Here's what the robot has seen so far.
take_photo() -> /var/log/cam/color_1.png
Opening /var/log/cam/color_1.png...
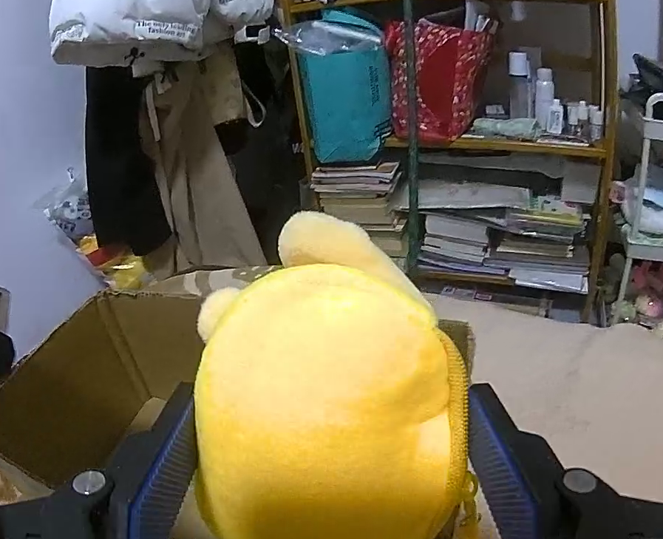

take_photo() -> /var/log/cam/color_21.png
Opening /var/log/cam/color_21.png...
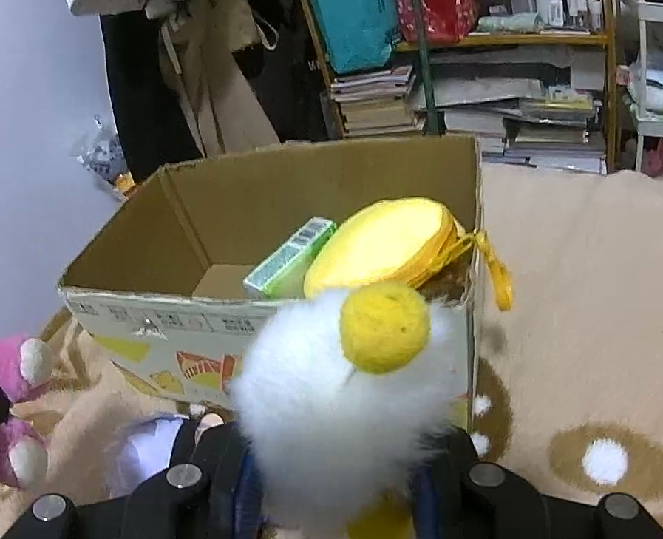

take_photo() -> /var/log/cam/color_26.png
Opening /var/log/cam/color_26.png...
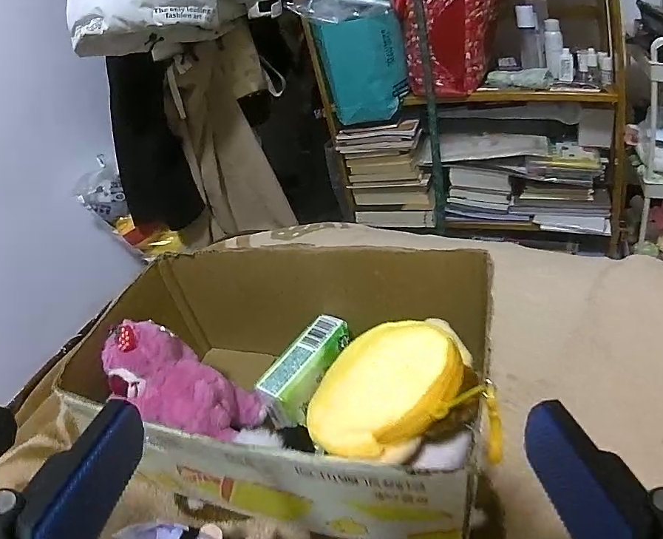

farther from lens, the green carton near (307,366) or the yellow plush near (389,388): The green carton
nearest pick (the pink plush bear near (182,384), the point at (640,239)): The pink plush bear near (182,384)
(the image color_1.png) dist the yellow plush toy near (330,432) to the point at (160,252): 42.3 inches
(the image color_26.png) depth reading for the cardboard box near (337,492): 7.4 inches
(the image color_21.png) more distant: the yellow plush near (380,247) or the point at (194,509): The yellow plush near (380,247)
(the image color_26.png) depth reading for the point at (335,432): 7.7 inches
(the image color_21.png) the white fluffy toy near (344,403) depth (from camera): 3.2 inches
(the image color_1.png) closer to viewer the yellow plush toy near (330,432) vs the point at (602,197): The yellow plush toy near (330,432)
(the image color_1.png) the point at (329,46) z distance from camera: 33.3 inches
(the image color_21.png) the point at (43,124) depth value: 38.5 inches
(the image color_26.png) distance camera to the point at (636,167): 30.2 inches
